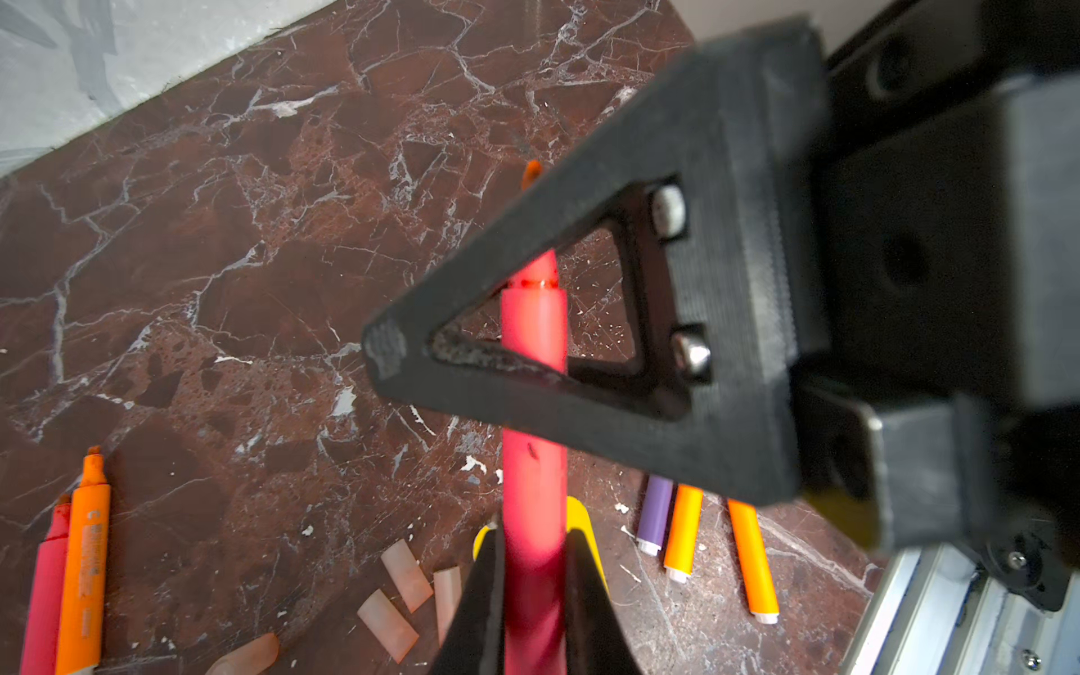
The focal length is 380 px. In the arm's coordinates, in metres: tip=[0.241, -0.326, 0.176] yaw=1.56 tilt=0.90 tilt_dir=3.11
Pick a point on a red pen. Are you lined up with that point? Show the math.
Red pen: pixel (534, 301)
Spot straight below the gripper: (535, 555)
Error right in the picture ≈ -0.001 m
Error up in the picture ≈ 0.046 m
Picture right, in the arm's axes = (cos(yaw), sin(yaw)) = (cos(1.56), sin(1.56)) = (0.011, 1.000)
Picture up, in the arm's axes = (-sin(yaw), cos(yaw)) = (-1.000, 0.011)
Move = error right × picture right + error up × picture up = -0.001 × (0.011, 1.000) + 0.046 × (-1.000, 0.011) = (-0.046, 0.000) m
New position = tip + move = (0.241, -0.326) + (-0.046, 0.000) = (0.195, -0.326) m
Distance to move = √((-0.046)² + 0.000²) = 0.046 m
Lined up (within 0.02 m)? 0.046 ≥ 0.02, so no
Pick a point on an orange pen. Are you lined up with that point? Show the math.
Orange pen: pixel (770, 610)
Spot straight below the gripper: (535, 555)
Error right in the picture ≈ 0.143 m
Error up in the picture ≈ -0.038 m
Picture right, in the arm's axes = (cos(yaw), sin(yaw)) = (cos(1.56), sin(1.56)) = (0.011, 1.000)
Picture up, in the arm's axes = (-sin(yaw), cos(yaw)) = (-1.000, 0.011)
Move = error right × picture right + error up × picture up = 0.143 × (0.011, 1.000) + (-0.038) × (-1.000, 0.011) = (0.040, 0.143) m
New position = tip + move = (0.241, -0.326) + (0.040, 0.143) = (0.281, -0.183) m
Distance to move = √(0.040² + 0.143²) = 0.148 m
Lined up (within 0.02 m)? 0.148 ≥ 0.02, so no
